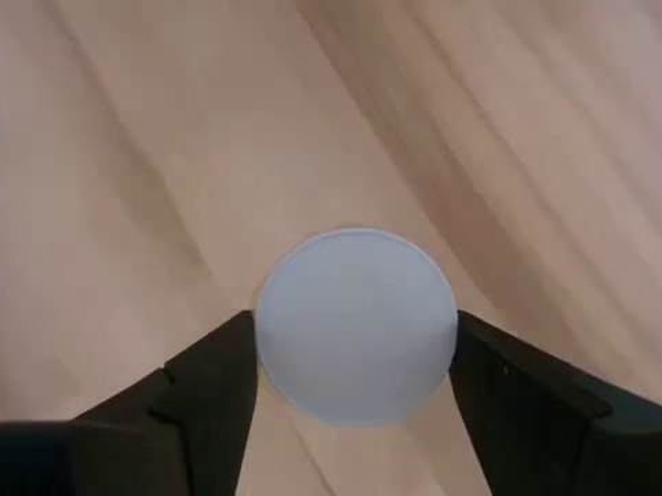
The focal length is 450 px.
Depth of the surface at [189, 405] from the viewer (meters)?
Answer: 0.06 m
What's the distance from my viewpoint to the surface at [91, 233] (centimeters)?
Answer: 24 cm
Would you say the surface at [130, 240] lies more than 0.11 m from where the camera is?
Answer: Yep
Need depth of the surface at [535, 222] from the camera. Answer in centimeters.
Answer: 22 cm
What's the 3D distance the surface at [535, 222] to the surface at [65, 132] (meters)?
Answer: 0.26 m
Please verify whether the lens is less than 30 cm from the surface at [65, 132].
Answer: Yep
